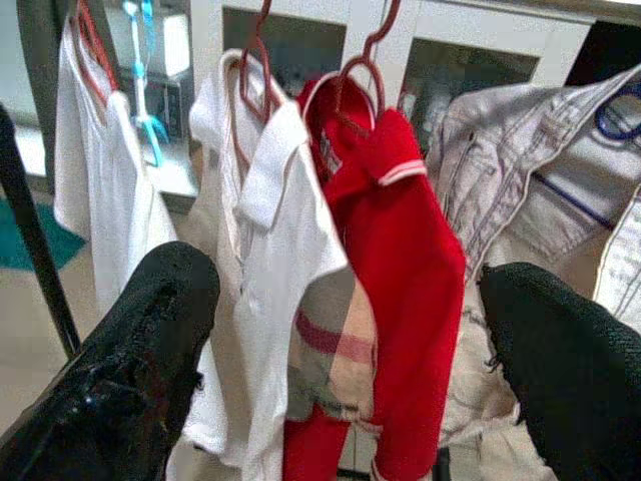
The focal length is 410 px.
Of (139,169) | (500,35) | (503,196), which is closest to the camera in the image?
(139,169)

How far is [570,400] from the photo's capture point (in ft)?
0.24

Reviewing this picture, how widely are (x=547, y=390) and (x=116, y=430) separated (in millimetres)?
77

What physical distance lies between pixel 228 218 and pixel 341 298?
0.16 m

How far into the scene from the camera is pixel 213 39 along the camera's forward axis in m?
0.78

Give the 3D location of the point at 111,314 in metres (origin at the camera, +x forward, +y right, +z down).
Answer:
(0.070, -0.036, 0.014)

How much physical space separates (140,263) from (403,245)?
213 millimetres

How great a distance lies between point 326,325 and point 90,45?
1.031 ft

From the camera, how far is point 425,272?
26.5cm

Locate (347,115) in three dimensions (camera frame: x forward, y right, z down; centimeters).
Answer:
(38.8, 2.7, -11.3)

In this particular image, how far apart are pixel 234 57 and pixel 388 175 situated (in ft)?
0.60

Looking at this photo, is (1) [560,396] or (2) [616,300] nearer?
(1) [560,396]

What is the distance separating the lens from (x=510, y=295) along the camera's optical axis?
0.308ft

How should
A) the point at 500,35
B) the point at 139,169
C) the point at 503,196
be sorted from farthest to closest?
the point at 500,35 → the point at 503,196 → the point at 139,169

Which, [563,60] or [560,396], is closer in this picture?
[560,396]

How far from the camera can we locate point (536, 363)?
0.08 meters

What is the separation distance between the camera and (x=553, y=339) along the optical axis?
0.08 metres

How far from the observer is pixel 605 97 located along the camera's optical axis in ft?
1.01

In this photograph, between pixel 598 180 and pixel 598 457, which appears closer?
pixel 598 457

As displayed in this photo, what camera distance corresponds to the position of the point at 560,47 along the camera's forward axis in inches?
28.11

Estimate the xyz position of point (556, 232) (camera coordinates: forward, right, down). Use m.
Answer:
(0.398, 0.235, -0.001)

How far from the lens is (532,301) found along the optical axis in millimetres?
86

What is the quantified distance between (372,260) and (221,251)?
0.17 meters
